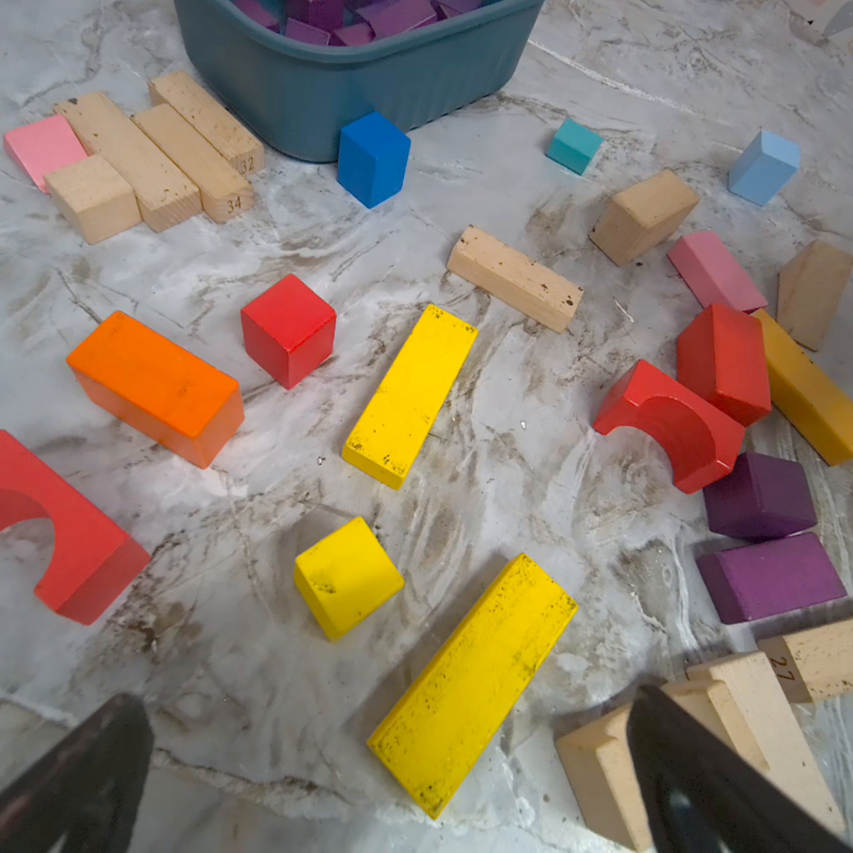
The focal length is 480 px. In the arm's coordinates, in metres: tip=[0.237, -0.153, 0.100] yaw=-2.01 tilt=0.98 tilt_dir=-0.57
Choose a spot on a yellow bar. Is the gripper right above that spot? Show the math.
Yellow bar: at (442, 723)
Going straight down, the gripper lands at: (344, 716)
Error right in the image ~ 0.032 m
Error up in the image ~ -0.003 m
Image right, in the arm's axes = (cos(yaw), sin(yaw)) = (cos(-2.01), sin(-2.01)) = (-0.425, -0.905)
Image up, in the arm's axes = (-sin(yaw), cos(yaw)) = (0.905, -0.425)
Move = error right * image right + error up * image up = 0.032 * (-0.425, -0.905) + (-0.003) * (0.905, -0.425) = (-0.016, -0.028) m
Target = tip + move = (0.237, -0.153) + (-0.016, -0.028) = (0.221, -0.181) m
Length of the move = sqrt((-0.016)**2 + (-0.028)**2) = 0.032 m
Lined up (within 0.02 m)? 0.032 >= 0.02, so no
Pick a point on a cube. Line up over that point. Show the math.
Cube: at (291, 318)
Going straight down, the gripper lands at: (344, 716)
Error right in the image ~ -0.031 m
Error up in the image ~ 0.137 m
Image right, in the arm's axes = (cos(yaw), sin(yaw)) = (cos(-2.01), sin(-2.01)) = (-0.425, -0.905)
Image up, in the arm's axes = (-sin(yaw), cos(yaw)) = (0.905, -0.425)
Move = error right * image right + error up * image up = -0.031 * (-0.425, -0.905) + 0.137 * (0.905, -0.425) = (0.137, -0.030) m
Target = tip + move = (0.237, -0.153) + (0.137, -0.030) = (0.374, -0.183) m
Length of the move = sqrt(0.137**2 + (-0.030)**2) = 0.140 m
Lined up before the move (within 0.02 m)? 0.140 >= 0.02, so no
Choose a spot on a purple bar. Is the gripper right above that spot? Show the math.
Purple bar: at (769, 578)
Going straight down, the gripper lands at: (344, 716)
Error right in the image ~ 0.182 m
Error up in the image ~ 0.048 m
Image right, in the arm's axes = (cos(yaw), sin(yaw)) = (cos(-2.01), sin(-2.01)) = (-0.425, -0.905)
Image up, in the arm's axes = (-sin(yaw), cos(yaw)) = (0.905, -0.425)
Move = error right * image right + error up * image up = 0.182 * (-0.425, -0.905) + 0.048 * (0.905, -0.425) = (-0.034, -0.185) m
Target = tip + move = (0.237, -0.153) + (-0.034, -0.185) = (0.203, -0.338) m
Length of the move = sqrt((-0.034)**2 + (-0.185)**2) = 0.188 m
Lined up (within 0.02 m)? 0.188 >= 0.02, so no
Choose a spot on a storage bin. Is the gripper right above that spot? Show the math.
Storage bin: at (291, 87)
Going straight down, the gripper lands at: (344, 716)
Error right in the image ~ -0.042 m
Error up in the image ~ 0.261 m
Image right, in the arm's axes = (cos(yaw), sin(yaw)) = (cos(-2.01), sin(-2.01)) = (-0.425, -0.905)
Image up, in the arm's axes = (-sin(yaw), cos(yaw)) = (0.905, -0.425)
Move = error right * image right + error up * image up = -0.042 * (-0.425, -0.905) + 0.261 * (0.905, -0.425) = (0.254, -0.073) m
Target = tip + move = (0.237, -0.153) + (0.254, -0.073) = (0.491, -0.226) m
Length of the move = sqrt(0.254**2 + (-0.073)**2) = 0.264 m
Lined up (within 0.02 m)? 0.264 >= 0.02, so no
